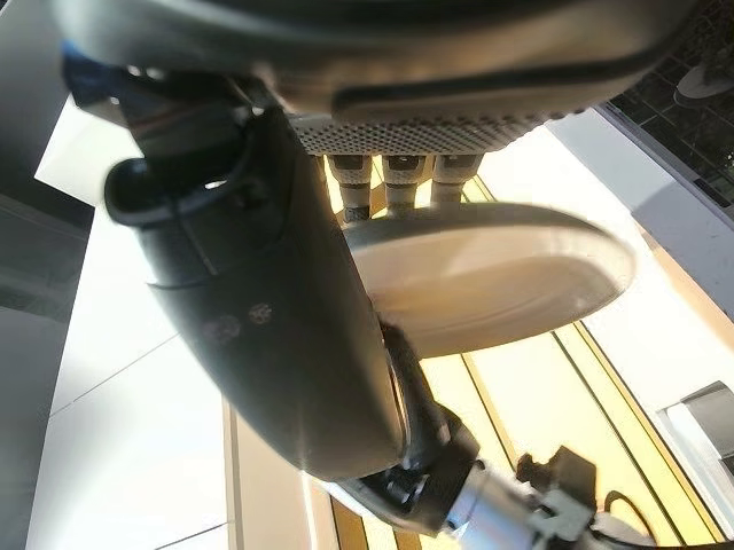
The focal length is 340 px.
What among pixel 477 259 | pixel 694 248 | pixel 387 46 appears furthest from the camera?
pixel 694 248

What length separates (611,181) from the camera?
0.957 ft

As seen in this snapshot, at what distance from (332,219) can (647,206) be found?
12.20 inches

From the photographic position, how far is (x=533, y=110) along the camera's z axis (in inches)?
2.29

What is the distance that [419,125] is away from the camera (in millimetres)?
73

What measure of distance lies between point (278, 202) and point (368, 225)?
3.36 inches

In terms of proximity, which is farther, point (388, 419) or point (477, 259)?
point (477, 259)

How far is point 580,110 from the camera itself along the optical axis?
2.46 inches

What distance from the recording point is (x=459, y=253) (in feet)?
0.497

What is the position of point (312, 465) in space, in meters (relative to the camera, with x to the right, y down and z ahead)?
(-0.013, 0.044, 0.085)

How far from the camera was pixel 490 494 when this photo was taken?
0.717 feet

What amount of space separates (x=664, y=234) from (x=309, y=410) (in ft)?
1.009

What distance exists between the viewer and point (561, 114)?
62mm

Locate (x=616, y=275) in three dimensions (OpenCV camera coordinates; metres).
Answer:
(0.139, -0.006, 0.193)

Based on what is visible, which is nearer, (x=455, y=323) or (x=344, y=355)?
(x=344, y=355)

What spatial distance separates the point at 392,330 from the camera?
0.202 m

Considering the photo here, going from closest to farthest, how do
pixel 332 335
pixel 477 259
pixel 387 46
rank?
pixel 387 46, pixel 332 335, pixel 477 259

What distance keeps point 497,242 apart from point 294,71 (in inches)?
4.67

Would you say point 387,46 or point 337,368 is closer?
point 387,46

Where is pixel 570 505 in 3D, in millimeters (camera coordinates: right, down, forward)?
(125, 135, 213)

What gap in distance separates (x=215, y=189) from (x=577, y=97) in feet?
0.182

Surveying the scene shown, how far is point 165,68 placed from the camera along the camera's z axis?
0.043 metres
